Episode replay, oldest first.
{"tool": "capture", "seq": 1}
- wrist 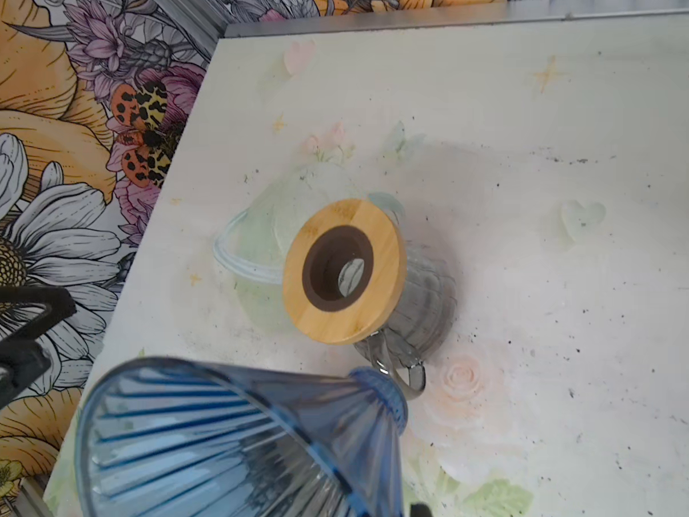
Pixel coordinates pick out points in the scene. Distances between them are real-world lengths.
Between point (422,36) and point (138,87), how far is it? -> approximately 45.4cm
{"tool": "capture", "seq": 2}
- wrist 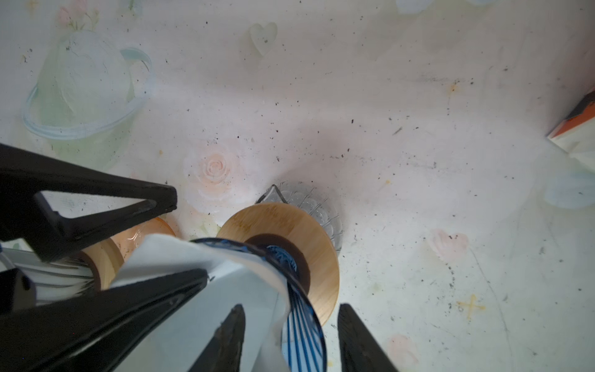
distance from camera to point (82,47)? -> approximately 30.8cm
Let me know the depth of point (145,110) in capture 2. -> approximately 29.4cm
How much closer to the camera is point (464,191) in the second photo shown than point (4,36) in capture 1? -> 34.7cm
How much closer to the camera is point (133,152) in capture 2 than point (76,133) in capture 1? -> 32.0cm
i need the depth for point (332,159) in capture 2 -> approximately 24.0cm
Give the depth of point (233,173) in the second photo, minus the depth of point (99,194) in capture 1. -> -38.4cm
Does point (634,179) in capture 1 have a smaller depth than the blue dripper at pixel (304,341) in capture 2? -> no
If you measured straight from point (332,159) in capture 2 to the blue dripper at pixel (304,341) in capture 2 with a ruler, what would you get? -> approximately 18.1cm
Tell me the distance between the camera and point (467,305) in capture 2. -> approximately 22.4cm
